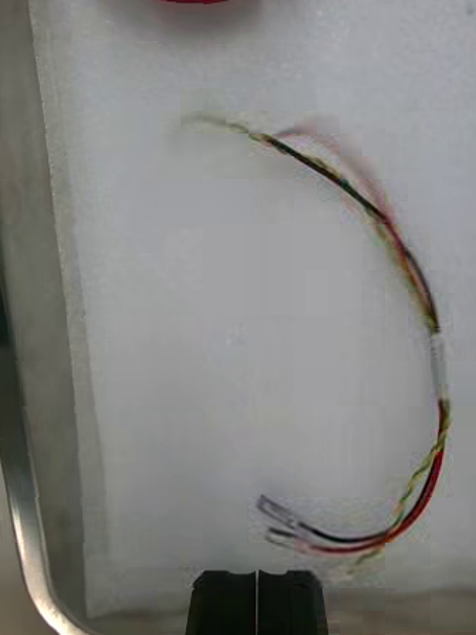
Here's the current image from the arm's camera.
the depth at the white sleeve at x=439, y=358? No need to be exact. Reply in plain English.
The white sleeve at x=439, y=358 is at a depth of 200 mm.
How much distance lies between point x=132, y=321 and the white sleeve at x=439, y=358, point to point? No need to be exact. Reply in plain English.
In the real scene, point x=132, y=321 and the white sleeve at x=439, y=358 are separated by 113 mm, point to point.
How far are point x=296, y=563 and point x=272, y=412 from each other? No need to be exact. Reply in plain English.
The estimated distance from point x=272, y=412 to point x=296, y=563 is 64 mm.
